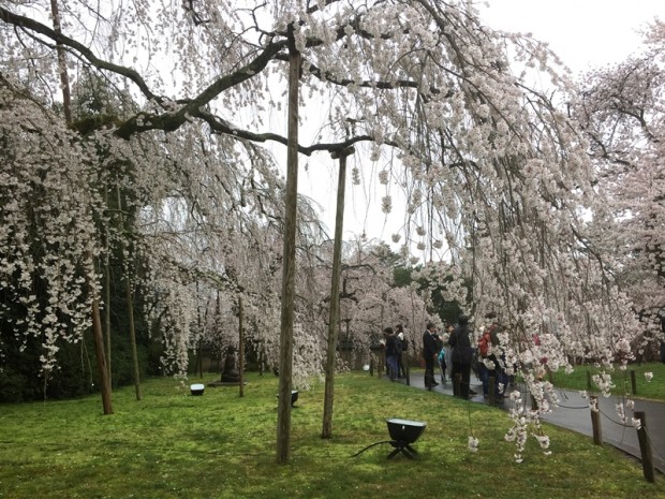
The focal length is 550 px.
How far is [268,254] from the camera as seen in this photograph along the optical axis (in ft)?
24.1

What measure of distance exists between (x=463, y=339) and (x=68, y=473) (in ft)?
21.5

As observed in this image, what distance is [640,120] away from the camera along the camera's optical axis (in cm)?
1459

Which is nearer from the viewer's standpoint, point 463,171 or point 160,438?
point 463,171

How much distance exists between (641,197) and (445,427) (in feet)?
24.9

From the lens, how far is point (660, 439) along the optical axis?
6.88 metres

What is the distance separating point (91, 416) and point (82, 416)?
0.22 meters

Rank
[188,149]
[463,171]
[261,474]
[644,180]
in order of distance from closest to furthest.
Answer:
[463,171], [261,474], [188,149], [644,180]

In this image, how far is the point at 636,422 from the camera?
13.8 ft

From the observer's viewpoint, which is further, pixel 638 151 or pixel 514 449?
pixel 638 151

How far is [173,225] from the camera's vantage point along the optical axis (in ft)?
30.1

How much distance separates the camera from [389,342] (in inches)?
669

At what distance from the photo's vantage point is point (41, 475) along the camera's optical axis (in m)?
5.55

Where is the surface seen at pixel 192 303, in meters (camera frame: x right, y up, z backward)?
(-2.90, -1.11, -11.39)

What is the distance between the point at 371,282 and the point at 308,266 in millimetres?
19446

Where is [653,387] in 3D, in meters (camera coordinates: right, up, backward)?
(7.19, -3.10, -12.32)

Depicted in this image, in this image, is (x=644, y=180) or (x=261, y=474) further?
(x=644, y=180)

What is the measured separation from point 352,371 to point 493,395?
14.2 meters

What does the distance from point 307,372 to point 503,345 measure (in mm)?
5940

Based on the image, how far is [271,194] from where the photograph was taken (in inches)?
277

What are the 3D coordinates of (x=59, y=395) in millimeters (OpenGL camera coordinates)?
(-6647, -3552, -13406)

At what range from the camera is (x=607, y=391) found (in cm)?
355

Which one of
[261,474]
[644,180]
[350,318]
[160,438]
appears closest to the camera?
[261,474]
